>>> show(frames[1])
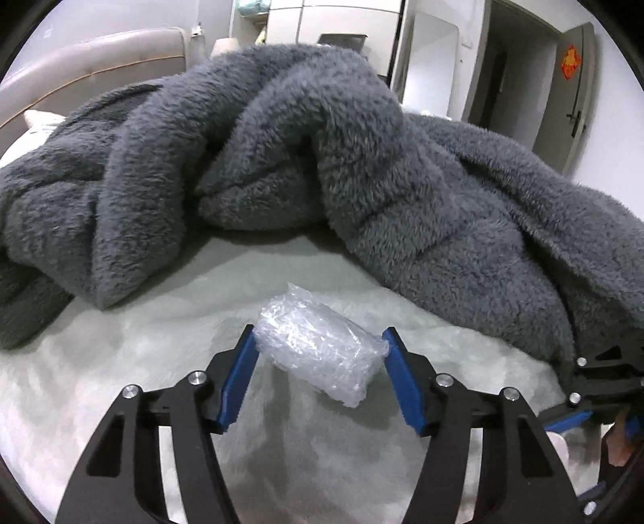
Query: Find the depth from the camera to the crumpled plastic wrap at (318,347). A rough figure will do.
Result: Approximately 11 centimetres.
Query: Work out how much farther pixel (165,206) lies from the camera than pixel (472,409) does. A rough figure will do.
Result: Approximately 7 centimetres.
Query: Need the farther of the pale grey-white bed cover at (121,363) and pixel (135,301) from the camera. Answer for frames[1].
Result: Pixel (135,301).
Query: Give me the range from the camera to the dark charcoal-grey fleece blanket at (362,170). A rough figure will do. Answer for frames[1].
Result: Approximately 13 centimetres.
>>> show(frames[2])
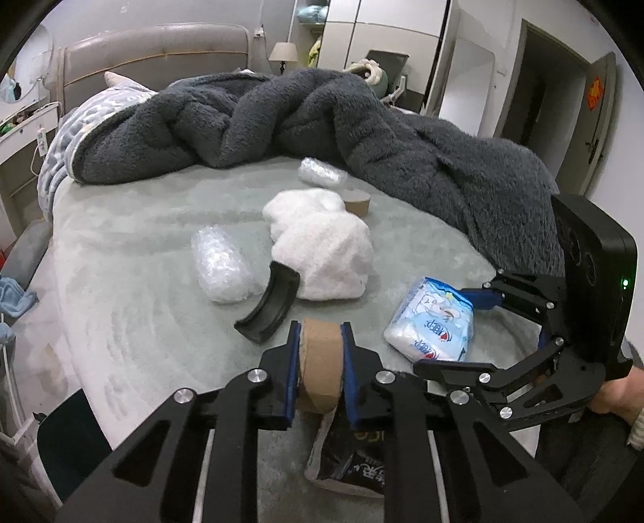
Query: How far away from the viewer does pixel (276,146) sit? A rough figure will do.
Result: Approximately 38 centimetres.
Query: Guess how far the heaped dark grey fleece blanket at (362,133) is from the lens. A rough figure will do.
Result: Approximately 32 centimetres.
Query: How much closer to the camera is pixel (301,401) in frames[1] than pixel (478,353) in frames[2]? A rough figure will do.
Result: 4 centimetres.
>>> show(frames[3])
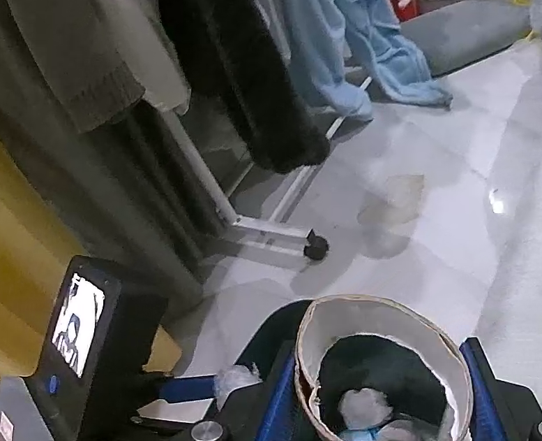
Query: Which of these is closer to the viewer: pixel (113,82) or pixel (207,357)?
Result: Pixel (113,82).
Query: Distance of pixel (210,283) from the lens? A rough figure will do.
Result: Approximately 92 centimetres.
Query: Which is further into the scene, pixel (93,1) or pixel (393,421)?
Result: Pixel (393,421).
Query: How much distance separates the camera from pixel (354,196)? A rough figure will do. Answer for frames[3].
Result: Approximately 92 centimetres.
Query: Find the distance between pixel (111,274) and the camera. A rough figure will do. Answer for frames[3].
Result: Approximately 19 centimetres.
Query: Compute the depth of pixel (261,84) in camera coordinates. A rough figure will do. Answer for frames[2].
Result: Approximately 31 centimetres.
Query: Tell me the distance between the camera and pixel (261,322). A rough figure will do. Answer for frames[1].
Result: Approximately 11 centimetres.
